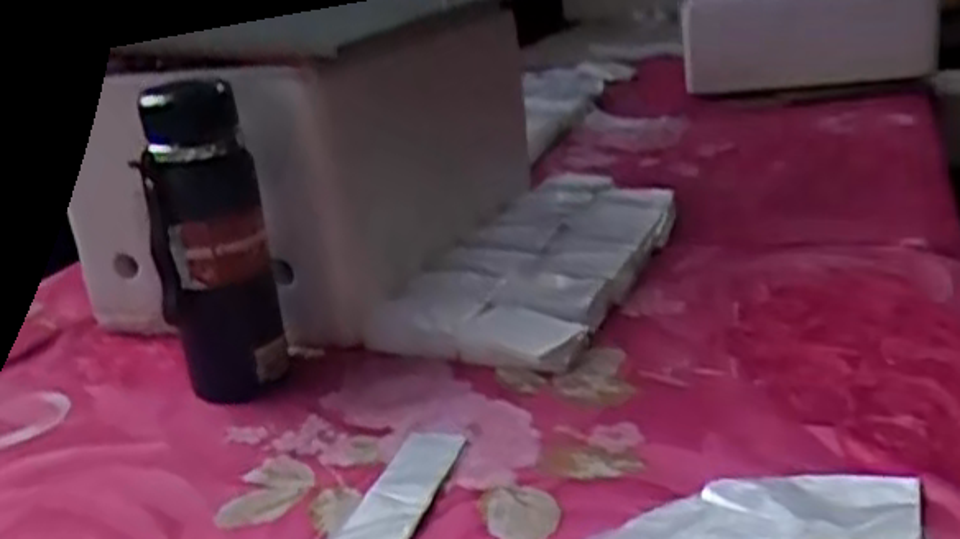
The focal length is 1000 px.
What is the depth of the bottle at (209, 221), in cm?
75.2
